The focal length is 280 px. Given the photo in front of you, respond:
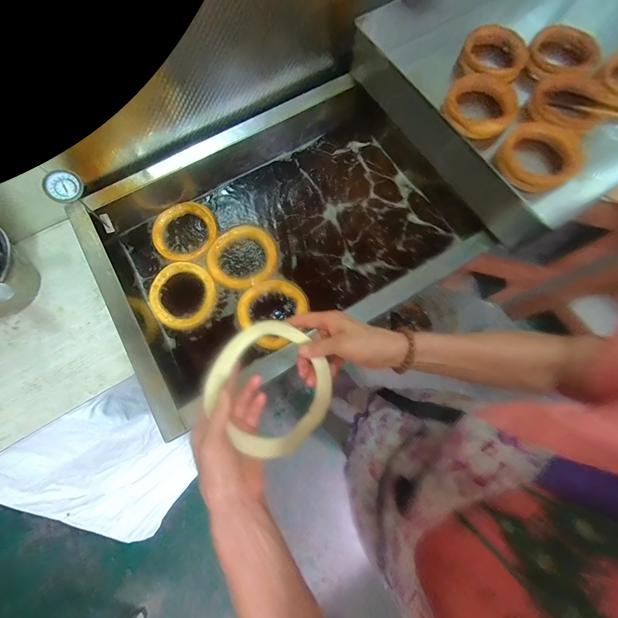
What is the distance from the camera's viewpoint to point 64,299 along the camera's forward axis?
2.017ft

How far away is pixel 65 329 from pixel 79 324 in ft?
0.11

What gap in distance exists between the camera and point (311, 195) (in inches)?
28.81

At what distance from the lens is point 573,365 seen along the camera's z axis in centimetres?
29.5

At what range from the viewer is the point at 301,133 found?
0.74 metres

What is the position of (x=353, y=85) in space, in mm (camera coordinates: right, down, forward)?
(107, -539, 668)

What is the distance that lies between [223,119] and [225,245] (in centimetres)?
32.4

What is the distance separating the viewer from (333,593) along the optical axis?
98.6 cm

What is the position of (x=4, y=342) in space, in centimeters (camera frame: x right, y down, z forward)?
(-66.9, 7.3, 60.6)

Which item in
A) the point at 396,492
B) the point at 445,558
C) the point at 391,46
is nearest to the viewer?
the point at 445,558

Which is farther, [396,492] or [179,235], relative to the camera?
[179,235]

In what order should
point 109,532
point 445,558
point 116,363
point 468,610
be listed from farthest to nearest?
1. point 109,532
2. point 116,363
3. point 445,558
4. point 468,610

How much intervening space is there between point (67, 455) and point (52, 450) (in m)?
0.03

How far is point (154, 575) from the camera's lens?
1108 mm

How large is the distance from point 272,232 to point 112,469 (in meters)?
0.70

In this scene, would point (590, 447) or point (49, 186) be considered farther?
point (49, 186)

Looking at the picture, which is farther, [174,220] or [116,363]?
[174,220]

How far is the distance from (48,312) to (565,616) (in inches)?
34.30

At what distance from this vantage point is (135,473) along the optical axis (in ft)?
2.46

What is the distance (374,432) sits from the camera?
0.64 metres

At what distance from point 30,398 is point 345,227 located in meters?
0.78

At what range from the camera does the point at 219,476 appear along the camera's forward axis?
270mm

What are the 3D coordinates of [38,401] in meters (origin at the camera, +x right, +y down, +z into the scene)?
(-0.547, 0.187, 0.559)
